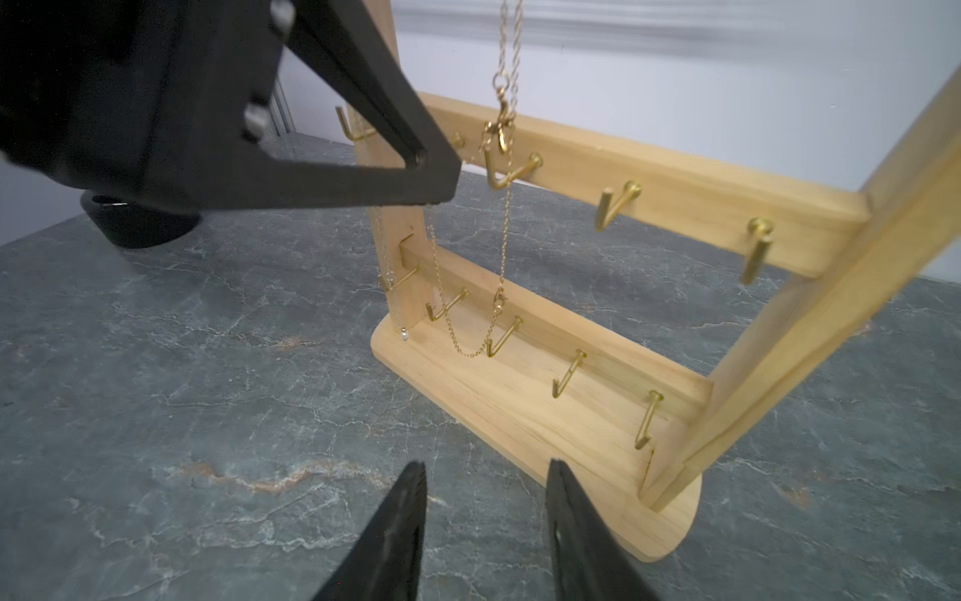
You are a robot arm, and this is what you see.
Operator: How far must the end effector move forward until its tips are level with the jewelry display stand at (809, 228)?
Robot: I'd say 3.2cm.
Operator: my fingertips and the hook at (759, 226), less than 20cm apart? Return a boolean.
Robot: true
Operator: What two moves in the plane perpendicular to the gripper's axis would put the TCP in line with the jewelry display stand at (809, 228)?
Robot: Move 9.2cm right and 6.0cm up.
